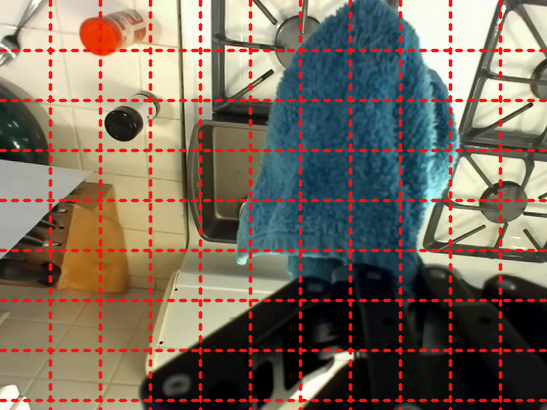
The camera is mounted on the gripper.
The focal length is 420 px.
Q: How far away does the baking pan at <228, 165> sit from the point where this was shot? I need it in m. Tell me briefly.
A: Estimated at 0.708 metres.
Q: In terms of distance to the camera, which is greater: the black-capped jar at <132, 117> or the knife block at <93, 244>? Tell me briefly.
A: The knife block, by depth.
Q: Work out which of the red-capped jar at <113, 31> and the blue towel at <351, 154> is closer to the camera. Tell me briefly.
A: Should be the blue towel.
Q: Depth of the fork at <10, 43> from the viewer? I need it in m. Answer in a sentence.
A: It's 0.643 metres away.
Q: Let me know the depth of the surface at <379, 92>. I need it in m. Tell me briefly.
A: Depth: 0.134 metres.
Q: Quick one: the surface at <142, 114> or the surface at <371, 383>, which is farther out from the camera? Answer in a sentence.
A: The surface at <142, 114> is further away.
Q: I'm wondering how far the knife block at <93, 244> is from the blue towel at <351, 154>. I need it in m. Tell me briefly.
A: Approximately 0.640 metres.
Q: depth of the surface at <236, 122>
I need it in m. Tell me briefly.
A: Looks like 0.632 metres.
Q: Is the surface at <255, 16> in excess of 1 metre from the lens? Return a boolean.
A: False
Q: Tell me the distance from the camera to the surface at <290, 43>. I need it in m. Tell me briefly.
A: Close to 0.623 metres.
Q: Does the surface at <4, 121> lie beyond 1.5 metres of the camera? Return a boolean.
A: False
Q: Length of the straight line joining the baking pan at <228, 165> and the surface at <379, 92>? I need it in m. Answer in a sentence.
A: That's roughly 0.585 metres.
